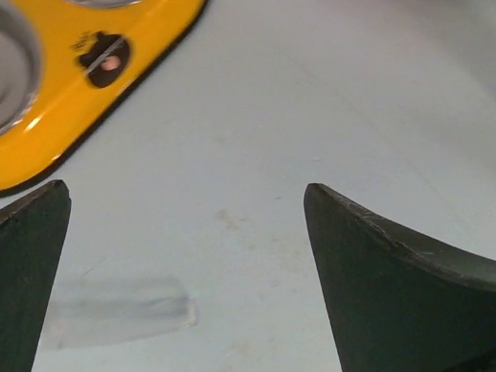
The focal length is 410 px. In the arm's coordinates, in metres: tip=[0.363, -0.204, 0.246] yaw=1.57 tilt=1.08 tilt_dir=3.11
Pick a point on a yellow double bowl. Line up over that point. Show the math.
Yellow double bowl: at (8, 53)
Spot straight below the gripper: (171, 211)
Error right in the picture: about -0.153 m
Error up in the picture: about 0.144 m
Picture right, in the arm's axes = (cos(yaw), sin(yaw)) = (cos(1.57), sin(1.57)) = (0.001, 1.000)
Picture up, in the arm's axes = (-sin(yaw), cos(yaw)) = (-1.000, 0.001)
Move = error right * picture right + error up * picture up = -0.153 * (0.001, 1.000) + 0.144 * (-1.000, 0.001) = (-0.144, -0.153) m
New position = tip + move = (0.363, -0.204) + (-0.144, -0.153) = (0.219, -0.357) m
Distance to move = sqrt((-0.144)^2 + (-0.153)^2) = 0.210 m
Lined up before moving (within 0.02 m)? 0.210 >= 0.02, so no
